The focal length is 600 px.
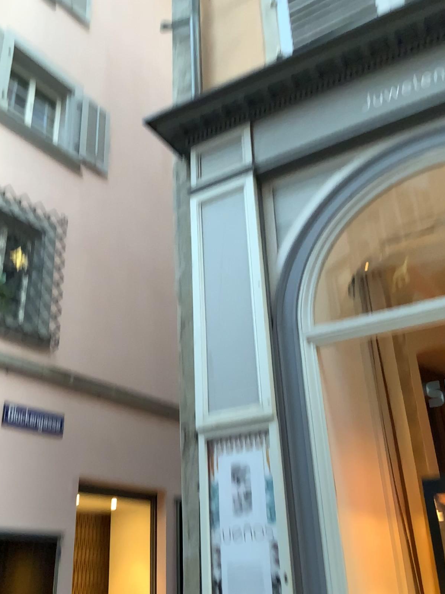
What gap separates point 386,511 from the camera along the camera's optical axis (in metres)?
3.79

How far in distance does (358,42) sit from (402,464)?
2.76 m

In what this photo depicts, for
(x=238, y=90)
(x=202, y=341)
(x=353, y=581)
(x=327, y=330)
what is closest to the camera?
(x=353, y=581)

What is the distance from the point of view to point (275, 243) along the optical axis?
385cm

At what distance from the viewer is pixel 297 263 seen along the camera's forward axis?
12.3 feet

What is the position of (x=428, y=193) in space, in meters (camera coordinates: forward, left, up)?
(3.75, -1.27, 0.64)

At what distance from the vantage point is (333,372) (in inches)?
145

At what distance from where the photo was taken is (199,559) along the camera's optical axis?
3.28 metres

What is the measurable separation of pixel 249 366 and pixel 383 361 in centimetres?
115

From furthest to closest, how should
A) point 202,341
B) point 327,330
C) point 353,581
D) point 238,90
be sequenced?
point 238,90 → point 202,341 → point 327,330 → point 353,581

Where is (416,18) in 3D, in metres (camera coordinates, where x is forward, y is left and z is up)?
(3.76, -1.21, 1.73)

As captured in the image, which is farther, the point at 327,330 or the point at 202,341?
the point at 202,341

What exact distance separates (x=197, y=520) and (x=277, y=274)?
1.52m

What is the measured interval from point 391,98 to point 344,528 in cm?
255

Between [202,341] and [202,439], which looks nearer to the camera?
[202,439]

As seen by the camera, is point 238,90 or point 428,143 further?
point 238,90

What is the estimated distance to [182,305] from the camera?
4.11 meters

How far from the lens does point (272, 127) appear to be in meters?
4.16

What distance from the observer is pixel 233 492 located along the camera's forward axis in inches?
132

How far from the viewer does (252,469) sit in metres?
3.32

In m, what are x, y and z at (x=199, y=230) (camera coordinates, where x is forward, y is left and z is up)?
(4.13, 0.16, 0.46)

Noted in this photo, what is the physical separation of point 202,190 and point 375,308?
1.55m

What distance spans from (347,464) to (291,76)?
2521 mm
